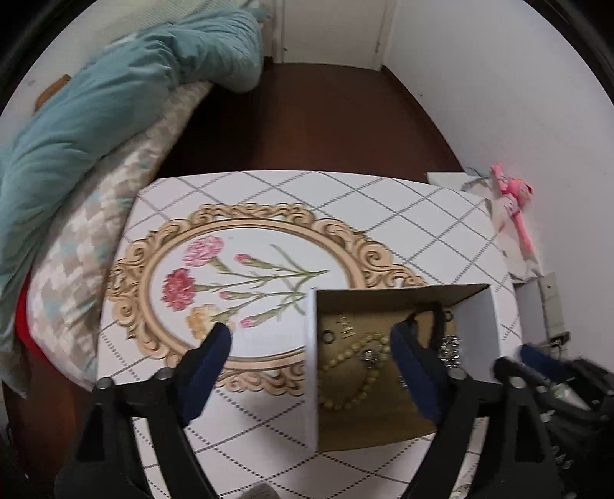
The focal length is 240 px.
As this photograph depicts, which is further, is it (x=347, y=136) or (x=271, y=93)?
(x=271, y=93)

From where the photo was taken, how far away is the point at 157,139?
13.82 inches

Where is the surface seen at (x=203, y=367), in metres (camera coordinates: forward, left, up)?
(0.077, 0.041, -0.041)

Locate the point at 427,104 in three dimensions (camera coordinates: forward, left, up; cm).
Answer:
(106.7, -72.0, 95.2)

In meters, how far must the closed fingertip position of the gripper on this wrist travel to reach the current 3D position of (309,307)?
0.030

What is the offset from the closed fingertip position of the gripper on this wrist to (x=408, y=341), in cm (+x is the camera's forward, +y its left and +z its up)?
(-4.0, -4.3, 0.0)

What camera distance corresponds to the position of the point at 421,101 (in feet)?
3.712

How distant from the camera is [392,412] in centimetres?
18.8

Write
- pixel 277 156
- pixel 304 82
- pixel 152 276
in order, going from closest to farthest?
pixel 152 276 < pixel 277 156 < pixel 304 82

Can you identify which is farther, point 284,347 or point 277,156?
point 277,156

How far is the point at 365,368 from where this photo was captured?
8.12 inches

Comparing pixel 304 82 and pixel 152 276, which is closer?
pixel 152 276

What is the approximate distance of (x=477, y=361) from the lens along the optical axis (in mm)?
180

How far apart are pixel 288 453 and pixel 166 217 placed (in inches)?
12.10

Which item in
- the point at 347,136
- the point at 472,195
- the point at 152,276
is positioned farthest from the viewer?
the point at 347,136

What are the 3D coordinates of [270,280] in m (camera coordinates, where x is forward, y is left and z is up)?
(0.241, 0.040, -0.020)

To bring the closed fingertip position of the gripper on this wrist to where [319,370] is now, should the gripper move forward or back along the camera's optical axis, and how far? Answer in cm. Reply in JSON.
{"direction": "forward", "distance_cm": 7.1}

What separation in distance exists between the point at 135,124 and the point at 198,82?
0.329 m

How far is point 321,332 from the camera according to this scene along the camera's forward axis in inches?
8.66

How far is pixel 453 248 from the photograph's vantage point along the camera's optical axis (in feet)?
0.896

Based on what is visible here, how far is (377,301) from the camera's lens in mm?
196

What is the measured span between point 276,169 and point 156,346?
84.8cm

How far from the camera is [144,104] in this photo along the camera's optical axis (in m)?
0.280

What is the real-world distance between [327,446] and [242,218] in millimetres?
248

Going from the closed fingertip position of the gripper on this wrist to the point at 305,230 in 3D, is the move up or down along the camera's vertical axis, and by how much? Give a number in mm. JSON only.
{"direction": "up", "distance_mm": 70}

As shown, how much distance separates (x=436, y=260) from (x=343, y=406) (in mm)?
200

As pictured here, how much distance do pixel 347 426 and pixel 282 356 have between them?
9.3 centimetres
